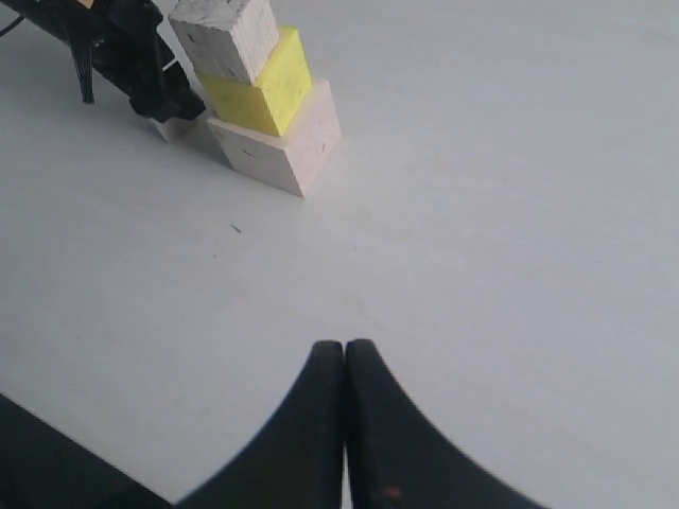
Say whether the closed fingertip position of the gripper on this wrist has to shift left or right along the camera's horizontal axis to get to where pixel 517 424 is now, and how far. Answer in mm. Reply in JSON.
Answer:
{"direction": "right", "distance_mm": 127}

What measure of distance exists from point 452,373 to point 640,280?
0.16 metres

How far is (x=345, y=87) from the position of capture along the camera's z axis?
1.794 ft

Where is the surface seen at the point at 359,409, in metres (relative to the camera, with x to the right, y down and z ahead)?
(0.004, 0.029, 0.087)

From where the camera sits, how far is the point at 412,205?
1.550 feet

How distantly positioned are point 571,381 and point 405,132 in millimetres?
263

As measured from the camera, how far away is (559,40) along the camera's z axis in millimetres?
528

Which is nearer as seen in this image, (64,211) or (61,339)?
(61,339)

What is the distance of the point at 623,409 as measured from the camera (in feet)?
1.22

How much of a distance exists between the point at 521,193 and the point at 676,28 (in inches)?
9.46

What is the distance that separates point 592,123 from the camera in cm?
47.9

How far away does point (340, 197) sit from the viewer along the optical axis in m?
0.49

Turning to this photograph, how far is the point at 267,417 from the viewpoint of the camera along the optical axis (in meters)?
0.41

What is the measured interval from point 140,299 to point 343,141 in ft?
0.79

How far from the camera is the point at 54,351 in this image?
1.535 ft

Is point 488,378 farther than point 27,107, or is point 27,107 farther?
point 27,107

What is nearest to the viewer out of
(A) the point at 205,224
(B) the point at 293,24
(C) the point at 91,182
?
(A) the point at 205,224

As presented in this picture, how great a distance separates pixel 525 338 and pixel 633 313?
82mm

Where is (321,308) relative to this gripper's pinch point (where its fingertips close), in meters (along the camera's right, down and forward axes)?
(-0.015, 0.029, 0.323)

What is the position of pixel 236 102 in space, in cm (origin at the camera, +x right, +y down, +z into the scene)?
(-8.0, -10.3, 41.2)

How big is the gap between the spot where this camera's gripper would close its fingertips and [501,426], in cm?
30.3

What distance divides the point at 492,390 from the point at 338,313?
133mm

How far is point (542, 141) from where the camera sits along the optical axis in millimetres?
480

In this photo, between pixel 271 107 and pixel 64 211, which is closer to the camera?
pixel 271 107

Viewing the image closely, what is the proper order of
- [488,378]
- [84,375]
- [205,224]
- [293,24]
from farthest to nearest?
[293,24], [205,224], [84,375], [488,378]

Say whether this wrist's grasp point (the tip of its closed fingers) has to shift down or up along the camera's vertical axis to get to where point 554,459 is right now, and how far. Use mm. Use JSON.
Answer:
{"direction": "down", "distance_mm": 122}

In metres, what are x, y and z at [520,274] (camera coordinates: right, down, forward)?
(0.149, 0.033, 0.427)
